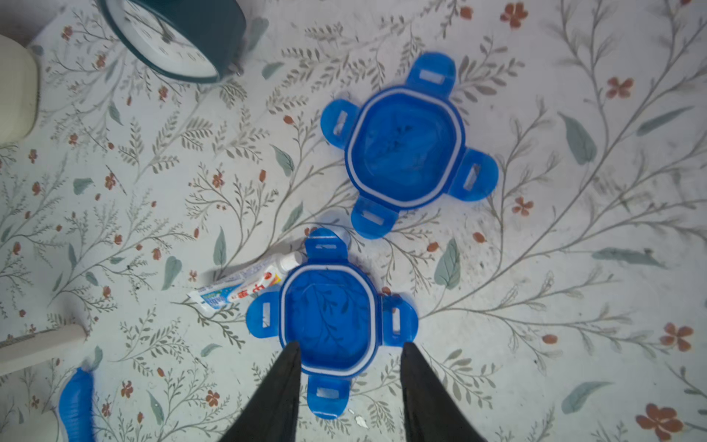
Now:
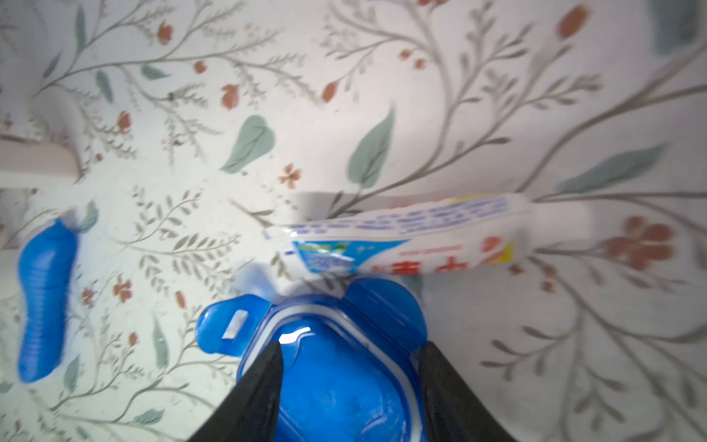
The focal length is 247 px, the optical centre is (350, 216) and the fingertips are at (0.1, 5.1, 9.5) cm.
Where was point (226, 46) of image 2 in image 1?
[148, 232]
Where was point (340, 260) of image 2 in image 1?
[220, 298]
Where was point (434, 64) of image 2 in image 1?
[229, 206]
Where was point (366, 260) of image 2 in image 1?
[228, 295]
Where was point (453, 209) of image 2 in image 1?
[259, 264]
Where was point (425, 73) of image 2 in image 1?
[227, 210]
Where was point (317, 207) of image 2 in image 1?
[208, 281]
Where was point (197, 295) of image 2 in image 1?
[168, 364]
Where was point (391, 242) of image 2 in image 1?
[238, 284]
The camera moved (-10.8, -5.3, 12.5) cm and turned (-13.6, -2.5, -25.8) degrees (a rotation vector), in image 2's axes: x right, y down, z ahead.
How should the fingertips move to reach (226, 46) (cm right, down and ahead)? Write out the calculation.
In image 1: (148, 232)
Lens distortion: small
With the camera's turn undone = (148, 232) rotated by (13.6, 2.5, 25.8) degrees = (181, 85)
Disparity in x = 181 - 226 = -45 px
Pixels from centre = 181 - 350 = -169 px
Depth = (focal length · move right - pixels from centre · move ahead) / disparity = (247 · (-10.8) - (-169) · 12.5) / (-45) = (-2667.6 - (-2112.5)) / (-45) = -555.1 / (-45) = 12.3 cm
Right of the camera ≈ -6.2 cm
Down from the camera ≈ -7.9 cm
From the fingertips = (right, down, depth) - fingertips = (-6.2, -7.9, 12.3) - (0.1, 5.1, 9.5) = (-6.3, -13.0, 2.8) cm
Between the fingers? no
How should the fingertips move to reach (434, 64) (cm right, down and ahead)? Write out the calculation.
In image 1: (229, 206)
Lens distortion: small
With the camera's turn undone = (229, 206) rotated by (13.6, 2.5, 25.8) degrees = (265, 96)
Disparity in x = 265 - 434 = -169 px
Pixels from centre = 265 - 350 = -85 px
Depth = (focal length · move right - pixels from centre · move ahead) / disparity = (247 · (-10.8) - (-85) · 12.5) / (-169) = (-2667.6 - (-1062.5)) / (-169) = -1605.1 / (-169) = 9.5 cm
Right of the camera ≈ 3.3 cm
Down from the camera ≈ -5.5 cm
From the fingertips = (right, down, depth) - fingertips = (3.3, -5.5, 9.5) - (0.1, 5.1, 9.5) = (3.2, -10.6, 0.0) cm
Between the fingers? no
